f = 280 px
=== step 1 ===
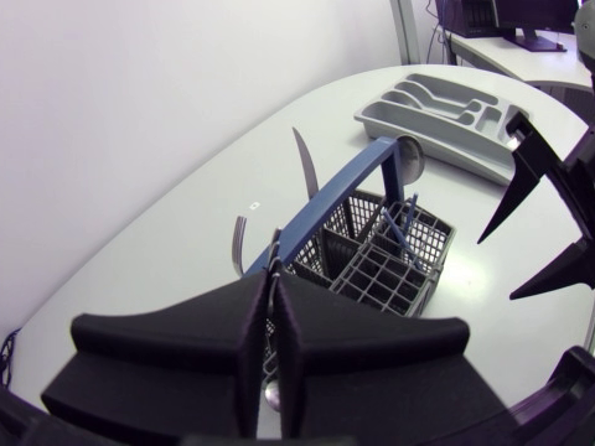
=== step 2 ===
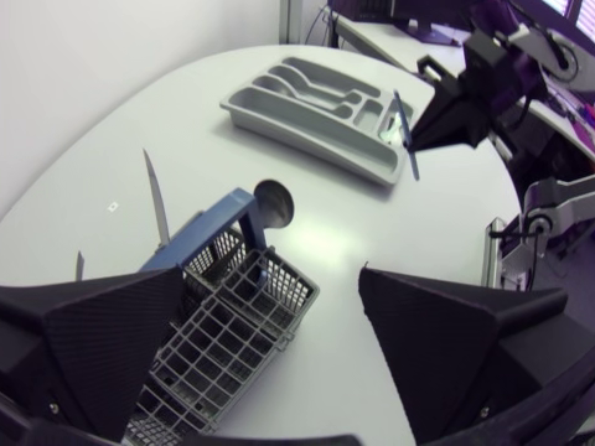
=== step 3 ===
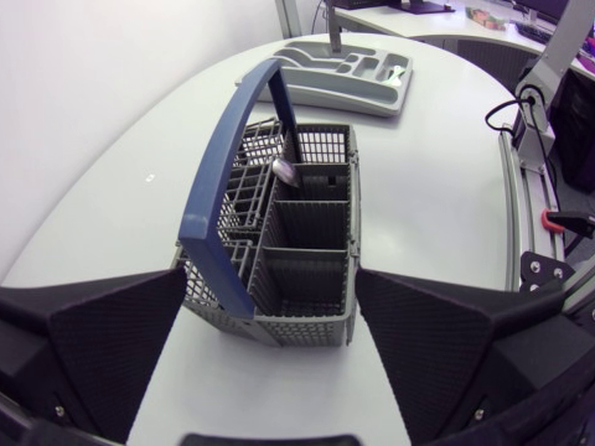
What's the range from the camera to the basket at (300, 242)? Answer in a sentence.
The scene depth at the basket at (300, 242) is 30.2 cm.
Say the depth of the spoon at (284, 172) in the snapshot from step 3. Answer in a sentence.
The spoon at (284, 172) in the snapshot from step 3 appears at a camera distance of 26.8 cm.
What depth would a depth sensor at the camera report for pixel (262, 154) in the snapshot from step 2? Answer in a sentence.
From where the picture was taken, pixel (262, 154) in the snapshot from step 2 is about 50.2 cm away.
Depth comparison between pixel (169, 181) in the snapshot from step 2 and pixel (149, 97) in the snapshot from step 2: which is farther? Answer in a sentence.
In terms of distance to the camera, between pixel (169, 181) in the snapshot from step 2 and pixel (149, 97) in the snapshot from step 2 the larger belongs to pixel (149, 97) in the snapshot from step 2.
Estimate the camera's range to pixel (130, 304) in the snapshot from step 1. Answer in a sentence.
The camera sees pixel (130, 304) in the snapshot from step 1 at a depth of 44.7 cm.
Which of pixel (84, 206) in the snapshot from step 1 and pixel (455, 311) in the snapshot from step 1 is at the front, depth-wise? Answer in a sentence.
Comparing pixel (84, 206) in the snapshot from step 1 and pixel (455, 311) in the snapshot from step 1, the smaller distance from the camera belongs to pixel (455, 311) in the snapshot from step 1.
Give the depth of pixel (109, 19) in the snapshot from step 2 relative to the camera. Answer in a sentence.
The scene depth at pixel (109, 19) in the snapshot from step 2 is 41.5 cm.
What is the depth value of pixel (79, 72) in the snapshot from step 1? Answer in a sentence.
The distance between the lens and pixel (79, 72) in the snapshot from step 1 is 39.5 cm.
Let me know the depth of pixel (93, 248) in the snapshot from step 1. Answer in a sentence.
Relative to the camera, pixel (93, 248) in the snapshot from step 1 sits at a depth of 58.4 cm.
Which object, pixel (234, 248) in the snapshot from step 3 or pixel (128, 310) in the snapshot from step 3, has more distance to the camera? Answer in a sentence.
Between pixel (128, 310) in the snapshot from step 3 and pixel (234, 248) in the snapshot from step 3, the one that lies farther from the camera is pixel (234, 248) in the snapshot from step 3.
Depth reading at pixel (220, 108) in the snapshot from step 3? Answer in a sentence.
The estimated depth of pixel (220, 108) in the snapshot from step 3 from the camera is 60.9 cm.
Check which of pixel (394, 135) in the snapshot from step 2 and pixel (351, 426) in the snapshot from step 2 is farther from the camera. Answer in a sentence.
Of pixel (394, 135) in the snapshot from step 2 and pixel (351, 426) in the snapshot from step 2, the camera is farther from pixel (394, 135) in the snapshot from step 2.
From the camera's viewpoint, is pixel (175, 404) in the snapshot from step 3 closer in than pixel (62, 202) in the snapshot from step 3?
Yes.
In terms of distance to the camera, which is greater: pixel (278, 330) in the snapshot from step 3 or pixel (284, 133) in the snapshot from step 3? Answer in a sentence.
Seen from the camera, of pixel (278, 330) in the snapshot from step 3 and pixel (284, 133) in the snapshot from step 3 the further one is pixel (284, 133) in the snapshot from step 3.
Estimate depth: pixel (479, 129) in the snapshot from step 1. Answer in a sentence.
The distance from the camera to pixel (479, 129) in the snapshot from step 1 comes out to 46.8 cm.
